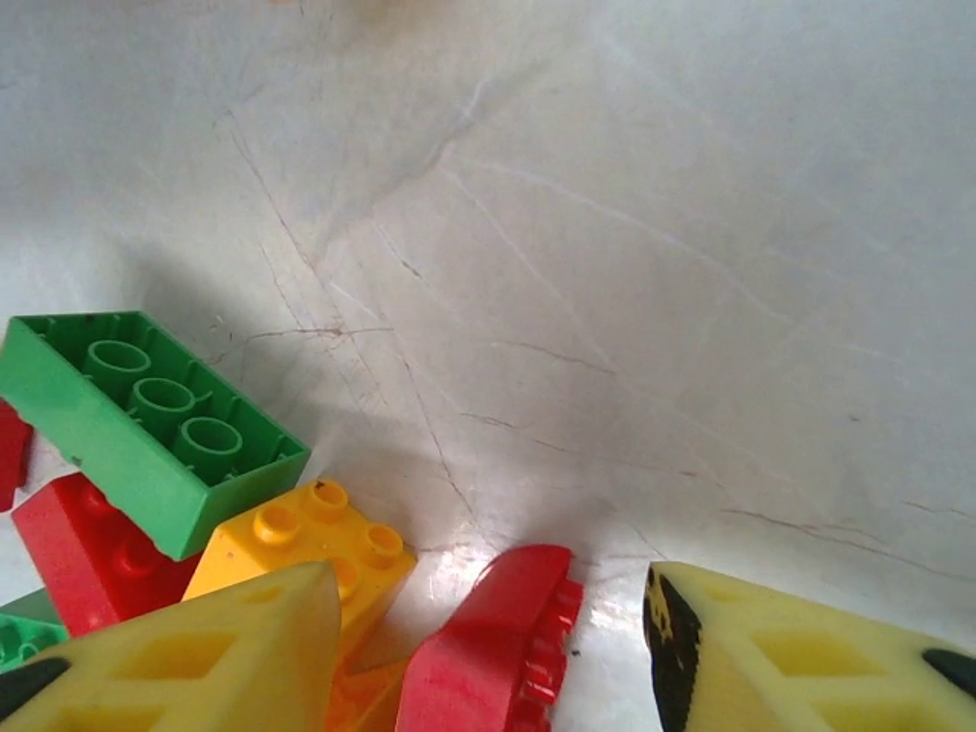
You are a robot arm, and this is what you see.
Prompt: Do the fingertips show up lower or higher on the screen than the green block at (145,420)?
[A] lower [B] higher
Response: A

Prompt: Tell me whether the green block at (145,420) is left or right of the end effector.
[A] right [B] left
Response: B

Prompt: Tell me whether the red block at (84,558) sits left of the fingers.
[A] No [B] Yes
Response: B

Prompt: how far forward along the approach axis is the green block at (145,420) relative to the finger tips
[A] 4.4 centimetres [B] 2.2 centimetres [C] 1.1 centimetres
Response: A

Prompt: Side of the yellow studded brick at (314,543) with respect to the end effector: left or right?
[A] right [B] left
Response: B

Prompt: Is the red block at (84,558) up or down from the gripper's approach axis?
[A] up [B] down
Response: B

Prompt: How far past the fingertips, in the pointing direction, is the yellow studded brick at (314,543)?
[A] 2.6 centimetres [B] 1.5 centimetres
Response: A

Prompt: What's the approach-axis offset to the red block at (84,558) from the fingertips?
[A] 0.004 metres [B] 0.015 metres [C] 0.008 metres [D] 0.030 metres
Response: D

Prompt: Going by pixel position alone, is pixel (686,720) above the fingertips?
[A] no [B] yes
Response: A

